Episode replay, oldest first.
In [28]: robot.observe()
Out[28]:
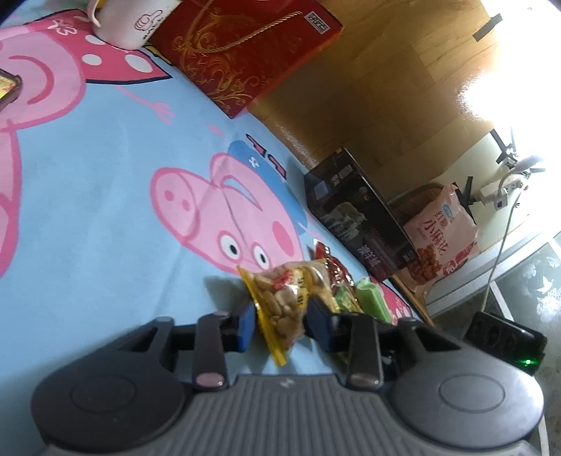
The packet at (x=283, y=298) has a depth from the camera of 14.7 cm.
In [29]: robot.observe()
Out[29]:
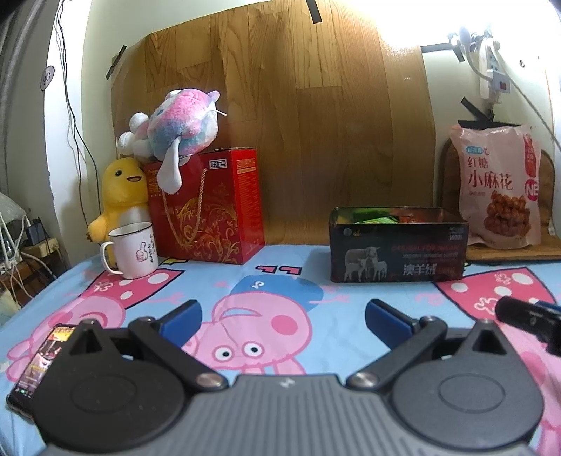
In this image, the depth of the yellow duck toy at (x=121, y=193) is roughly 42.4 cm.
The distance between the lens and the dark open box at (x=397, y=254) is 32.6 cm.
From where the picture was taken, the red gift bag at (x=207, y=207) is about 43.1 cm away.
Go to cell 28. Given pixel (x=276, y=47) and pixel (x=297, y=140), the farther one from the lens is pixel (x=297, y=140).
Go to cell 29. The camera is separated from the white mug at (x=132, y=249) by 39.2 cm.
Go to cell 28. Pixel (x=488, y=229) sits 61.7 cm from the camera.
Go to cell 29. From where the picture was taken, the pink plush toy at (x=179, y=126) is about 37.9 cm away.
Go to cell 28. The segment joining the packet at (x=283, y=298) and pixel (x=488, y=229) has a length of 77.1 cm.
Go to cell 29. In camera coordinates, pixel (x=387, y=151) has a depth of 45.0 cm.
